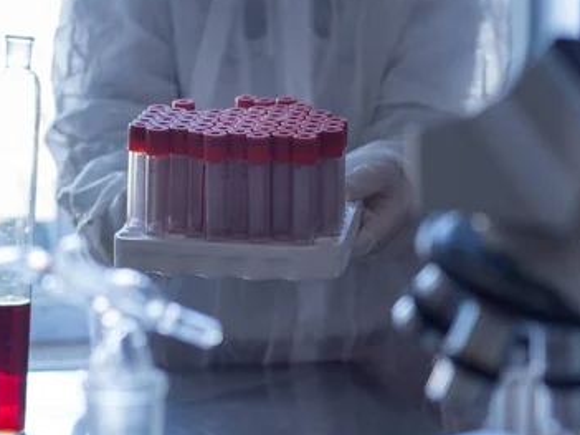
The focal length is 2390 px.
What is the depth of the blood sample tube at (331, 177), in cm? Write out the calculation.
Edge pixels: (333, 120), (332, 236)
Real size: about 8.2 cm
Size in the image = sqrt((333 - 332)^2 + (236 - 120)^2) = 116 px
Depth = focal length * real size / size in the image = 2390 * 8.2 / 116 = 168.9 cm
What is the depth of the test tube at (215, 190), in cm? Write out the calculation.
Edge pixels: (215, 128), (215, 239)
Real size: about 7.8 cm
Size in the image = 239 - 128 = 111 px
Depth = focal length * real size / size in the image = 2390 * 7.8 / 111 = 167.9 cm
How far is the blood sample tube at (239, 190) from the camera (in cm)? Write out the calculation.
Edge pixels: (237, 127), (239, 239)
Real size: about 7.8 cm
Size in the image = sqrt((239 - 237)^2 + (239 - 127)^2) = 112 px
Depth = focal length * real size / size in the image = 2390 * 7.8 / 112 = 166.4 cm
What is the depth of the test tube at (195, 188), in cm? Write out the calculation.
Edge pixels: (195, 127), (195, 236)
Real size: about 7.7 cm
Size in the image = 236 - 127 = 109 px
Depth = focal length * real size / size in the image = 2390 * 7.7 / 109 = 168.8 cm
